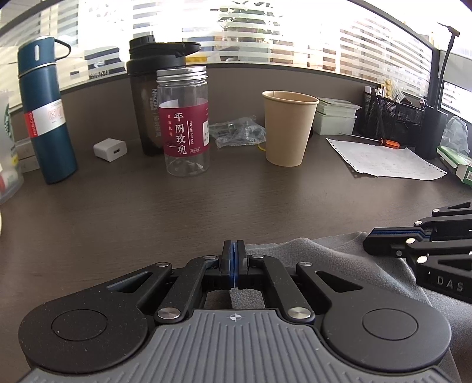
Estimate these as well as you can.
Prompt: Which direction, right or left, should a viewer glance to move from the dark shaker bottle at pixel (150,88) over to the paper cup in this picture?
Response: right

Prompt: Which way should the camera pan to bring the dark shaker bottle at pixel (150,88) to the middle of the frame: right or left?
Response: left

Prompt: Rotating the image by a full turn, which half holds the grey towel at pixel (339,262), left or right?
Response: right

